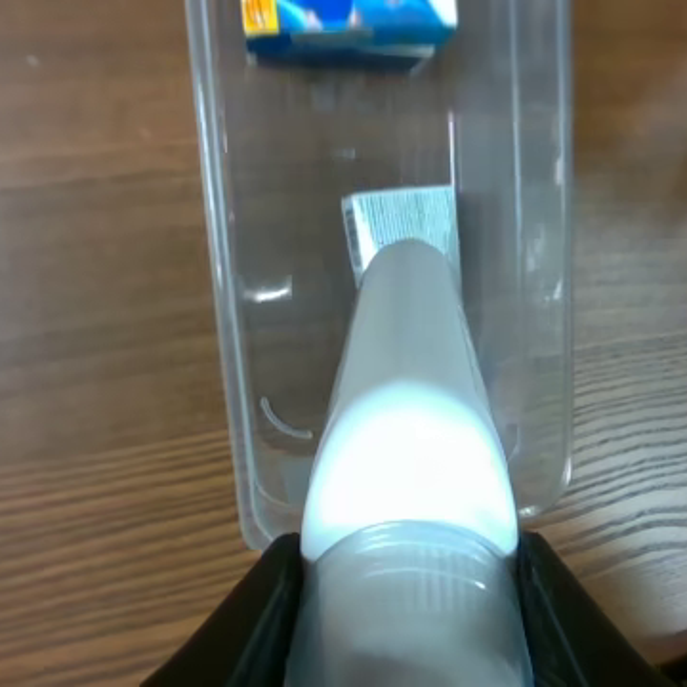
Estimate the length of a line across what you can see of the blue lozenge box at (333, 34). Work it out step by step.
Actual span ≈ 7.9 cm
Opposite edges: (245, 34), (451, 34)
Span in the image = 451 - 245 = 206 px
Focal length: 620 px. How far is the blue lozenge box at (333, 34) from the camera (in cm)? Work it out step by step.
Depth = focal length × actual span / span in the image = 620 × 7.9 / 206 = 23.8 cm
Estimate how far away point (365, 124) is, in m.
0.30
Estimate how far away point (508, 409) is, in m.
0.35
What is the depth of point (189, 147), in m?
0.28
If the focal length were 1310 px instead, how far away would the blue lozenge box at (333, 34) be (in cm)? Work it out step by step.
Depth = focal length × actual span / span in the image = 1310 × 7.9 / 206 = 50.2 cm
